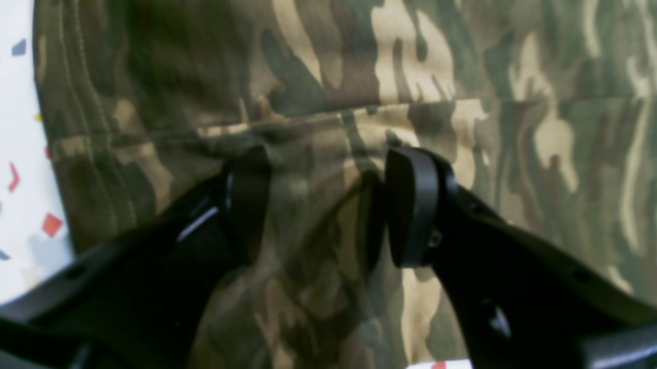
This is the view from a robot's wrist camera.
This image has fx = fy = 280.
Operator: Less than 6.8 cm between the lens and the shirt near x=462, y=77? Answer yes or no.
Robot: no
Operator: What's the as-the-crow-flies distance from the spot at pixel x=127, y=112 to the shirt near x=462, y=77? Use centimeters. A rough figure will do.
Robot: 14 cm
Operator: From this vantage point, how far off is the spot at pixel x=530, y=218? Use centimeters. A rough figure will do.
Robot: 14 cm
